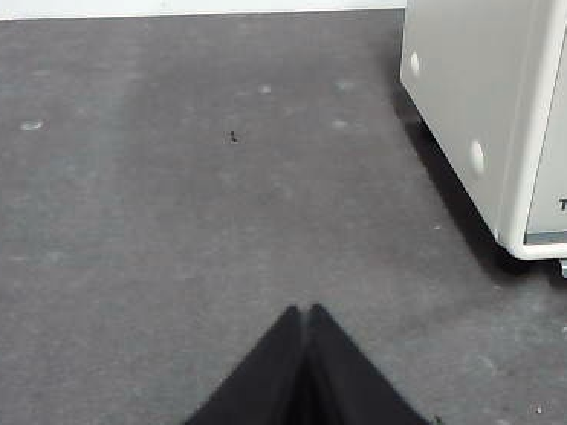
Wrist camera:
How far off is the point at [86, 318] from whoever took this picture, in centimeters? About 33.6cm
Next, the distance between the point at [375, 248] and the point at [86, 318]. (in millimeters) About 151mm
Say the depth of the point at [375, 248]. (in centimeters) About 37.6cm
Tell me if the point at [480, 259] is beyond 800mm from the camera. No
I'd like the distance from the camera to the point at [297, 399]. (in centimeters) About 10.7cm
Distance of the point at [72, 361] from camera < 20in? Yes
